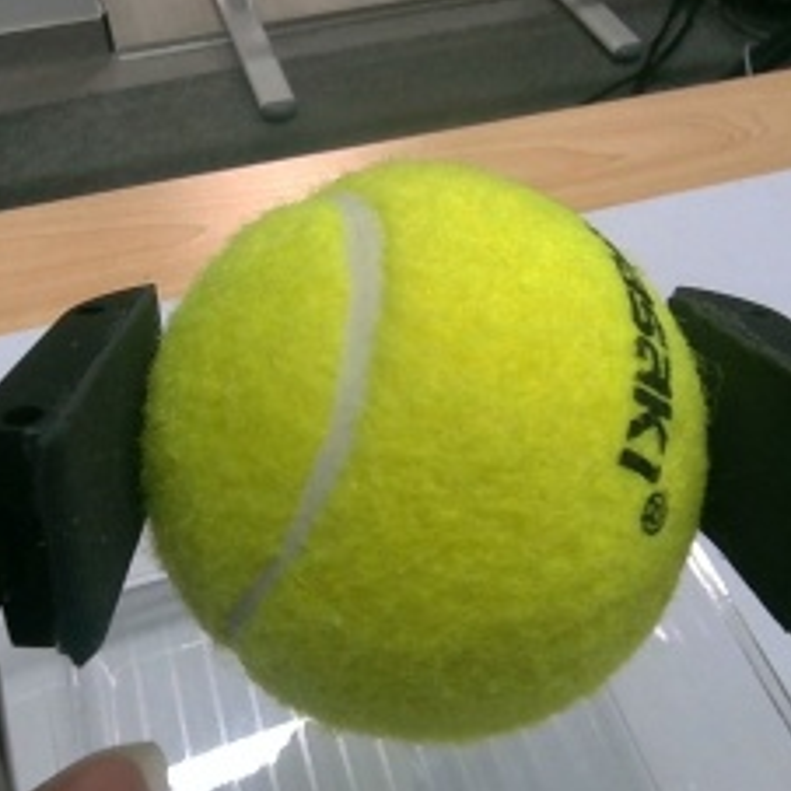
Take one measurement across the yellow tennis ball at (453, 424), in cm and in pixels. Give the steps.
Actual span ~ 5.1 cm
Edges: (232, 646), (621, 257)
Span in the image = sqrt((621 - 232)**2 + (646 - 257)**2) = 550 px
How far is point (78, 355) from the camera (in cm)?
8.3
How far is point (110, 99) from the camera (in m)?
1.52
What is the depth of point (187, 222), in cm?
37.3
